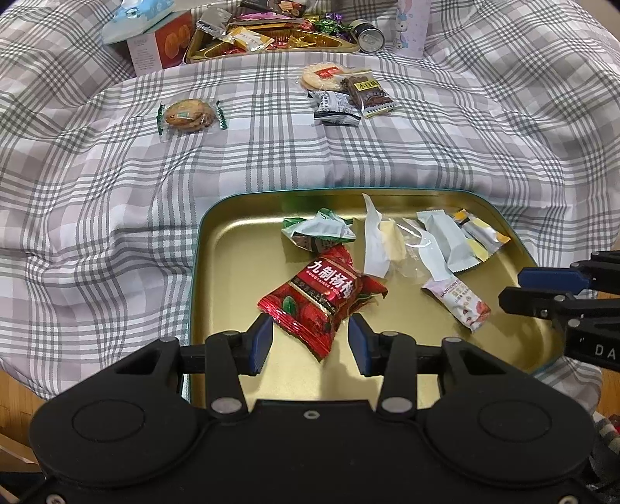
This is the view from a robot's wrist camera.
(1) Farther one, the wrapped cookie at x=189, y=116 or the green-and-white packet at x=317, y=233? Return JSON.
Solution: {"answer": "wrapped cookie"}
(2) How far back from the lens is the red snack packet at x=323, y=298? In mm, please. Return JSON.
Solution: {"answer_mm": 205}
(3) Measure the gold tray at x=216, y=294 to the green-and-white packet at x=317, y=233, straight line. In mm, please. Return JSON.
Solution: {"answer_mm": 98}
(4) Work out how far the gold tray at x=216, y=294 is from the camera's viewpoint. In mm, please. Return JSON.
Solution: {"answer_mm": 230}
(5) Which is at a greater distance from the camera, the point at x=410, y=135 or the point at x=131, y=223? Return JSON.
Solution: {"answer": "point at x=410, y=135"}
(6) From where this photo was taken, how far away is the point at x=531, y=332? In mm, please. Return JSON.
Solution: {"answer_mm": 222}
